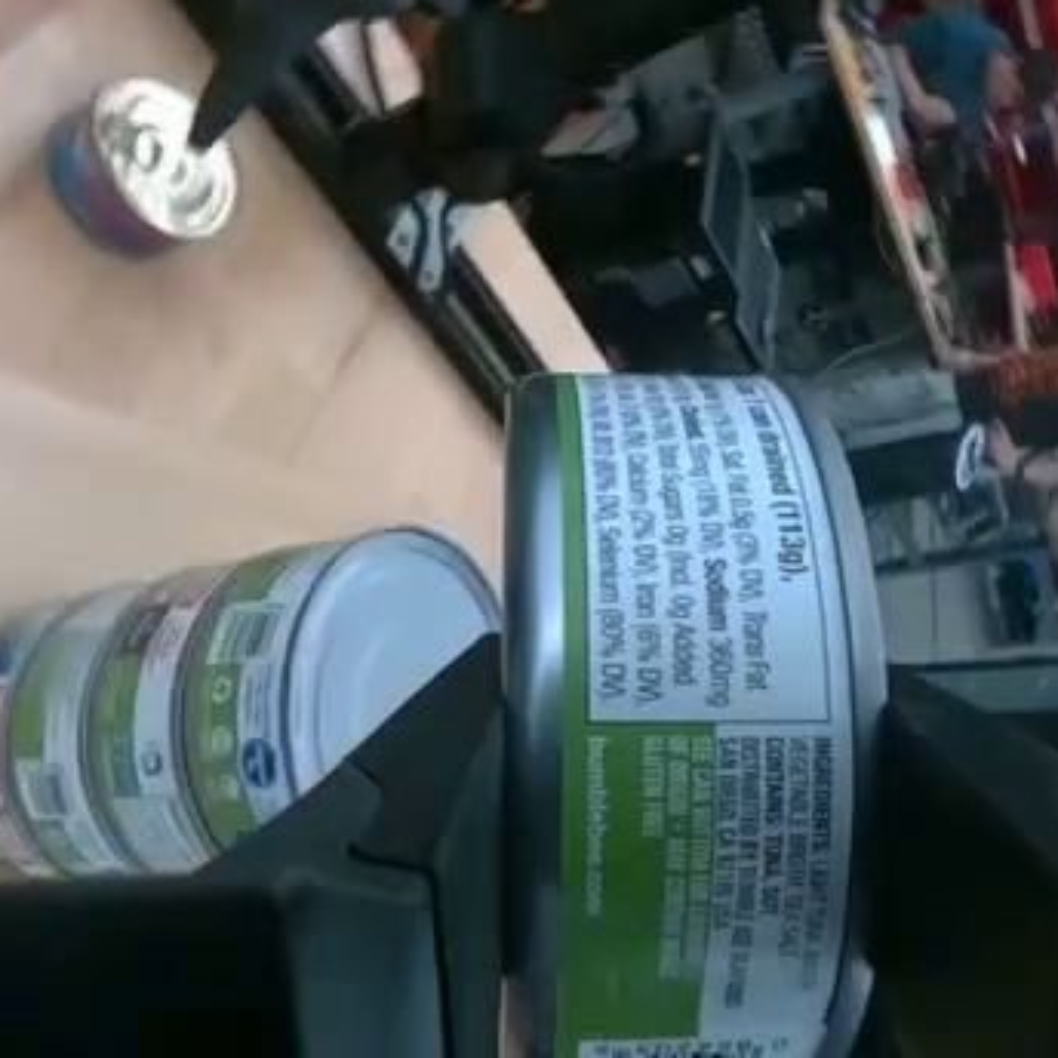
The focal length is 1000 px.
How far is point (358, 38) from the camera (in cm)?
67.2
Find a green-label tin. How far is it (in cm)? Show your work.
Pixel: (684, 721)
Edges: (505, 715), (878, 715)
Apparent size = 878 - 505 = 373 px
Real size ~ 3.2 cm
Depth = focal length * real size / apparent size = 1000 * 3.2 / 373 = 8.6 cm
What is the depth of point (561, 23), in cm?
53.4
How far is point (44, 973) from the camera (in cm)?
3.5
